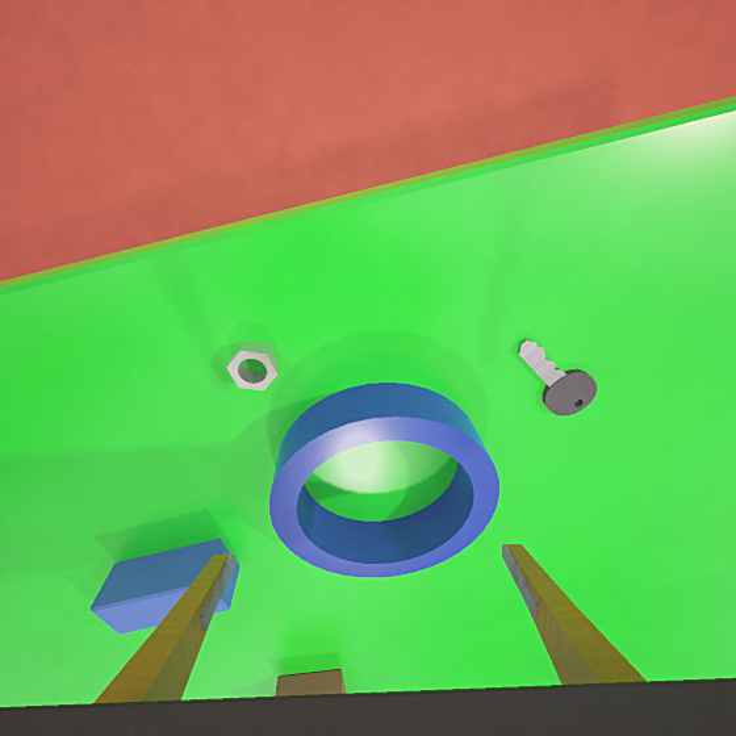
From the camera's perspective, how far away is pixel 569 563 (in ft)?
0.755

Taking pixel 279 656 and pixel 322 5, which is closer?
pixel 279 656

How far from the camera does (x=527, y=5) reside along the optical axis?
2.557 feet

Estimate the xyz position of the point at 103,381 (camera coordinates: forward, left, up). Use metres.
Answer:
(0.146, 0.104, -0.005)

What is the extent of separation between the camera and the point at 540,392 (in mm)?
164

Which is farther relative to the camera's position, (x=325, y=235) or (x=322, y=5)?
(x=322, y=5)

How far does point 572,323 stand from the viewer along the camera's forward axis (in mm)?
148

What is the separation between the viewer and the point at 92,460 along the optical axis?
16.4 cm

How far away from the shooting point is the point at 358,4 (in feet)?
2.491

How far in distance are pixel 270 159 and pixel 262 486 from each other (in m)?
0.913

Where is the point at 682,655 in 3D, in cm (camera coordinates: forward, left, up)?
(30.7, -26.1, -23.8)

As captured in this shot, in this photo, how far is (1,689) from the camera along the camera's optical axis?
10.04 inches

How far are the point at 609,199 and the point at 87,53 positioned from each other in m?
1.095

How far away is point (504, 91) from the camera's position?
0.849 m

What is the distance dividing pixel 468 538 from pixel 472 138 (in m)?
0.978

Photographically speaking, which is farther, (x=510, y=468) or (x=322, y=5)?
(x=322, y=5)

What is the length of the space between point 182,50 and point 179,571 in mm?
1010

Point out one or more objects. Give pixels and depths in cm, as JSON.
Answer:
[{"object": "block", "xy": [155, 586], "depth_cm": 17.9}, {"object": "key", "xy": [559, 381], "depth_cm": 15.8}, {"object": "nut", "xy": [249, 375], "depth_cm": 14.5}]
